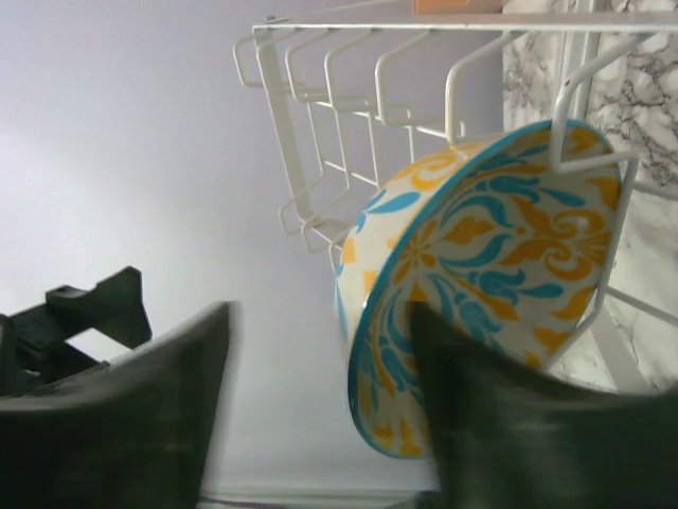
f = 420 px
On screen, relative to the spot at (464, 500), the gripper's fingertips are higher.
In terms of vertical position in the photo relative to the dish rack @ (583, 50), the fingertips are further down.
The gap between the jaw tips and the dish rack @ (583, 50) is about 22.1 centimetres.
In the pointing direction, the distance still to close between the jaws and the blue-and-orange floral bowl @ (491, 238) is 2.2 centimetres.
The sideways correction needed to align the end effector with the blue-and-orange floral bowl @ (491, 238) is 6.3 centimetres to the right.
